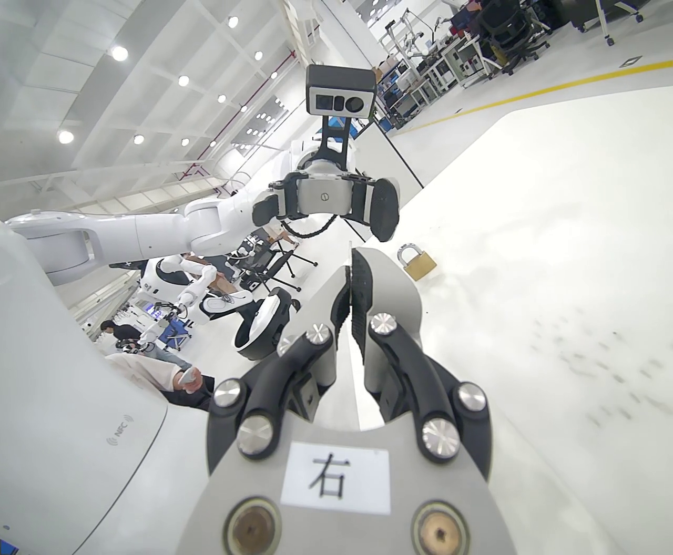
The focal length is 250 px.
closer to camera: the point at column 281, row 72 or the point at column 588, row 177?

point at column 588, row 177

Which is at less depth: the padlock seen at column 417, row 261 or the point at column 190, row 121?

padlock seen at column 417, row 261

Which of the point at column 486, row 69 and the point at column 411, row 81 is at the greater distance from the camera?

point at column 411, row 81

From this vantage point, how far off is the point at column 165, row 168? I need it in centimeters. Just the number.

522

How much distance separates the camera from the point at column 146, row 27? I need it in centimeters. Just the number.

261

